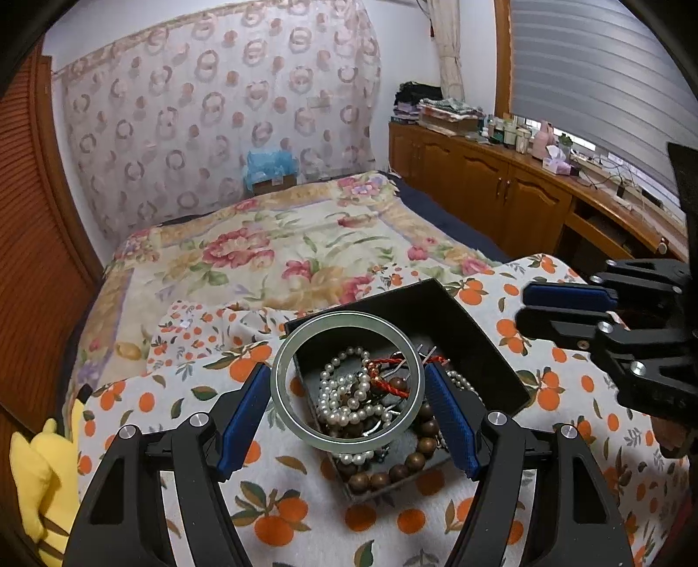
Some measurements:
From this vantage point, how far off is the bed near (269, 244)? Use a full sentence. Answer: The estimated depth of the bed near (269, 244) from the camera is 89.5 centimeters.
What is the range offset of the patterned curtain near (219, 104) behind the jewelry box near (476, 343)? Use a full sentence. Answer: The extra depth of the patterned curtain near (219, 104) over the jewelry box near (476, 343) is 107.7 centimeters.
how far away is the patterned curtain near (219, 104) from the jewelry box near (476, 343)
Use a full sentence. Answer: The distance from the jewelry box near (476, 343) to the patterned curtain near (219, 104) is 192.2 centimeters.
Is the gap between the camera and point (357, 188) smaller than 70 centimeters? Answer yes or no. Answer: No.
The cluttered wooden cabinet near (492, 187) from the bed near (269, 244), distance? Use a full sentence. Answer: In the real scene, the cluttered wooden cabinet near (492, 187) and the bed near (269, 244) are separated by 118.3 centimeters, point to point.
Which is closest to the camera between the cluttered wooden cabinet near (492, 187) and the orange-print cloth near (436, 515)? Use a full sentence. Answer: Of the cluttered wooden cabinet near (492, 187) and the orange-print cloth near (436, 515), the lower depth value goes to the orange-print cloth.
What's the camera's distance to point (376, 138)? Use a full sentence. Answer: From the viewpoint of this photo, point (376, 138) is 187.1 centimeters away.
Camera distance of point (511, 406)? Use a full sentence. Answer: Point (511, 406) sits 15.1 centimeters from the camera.
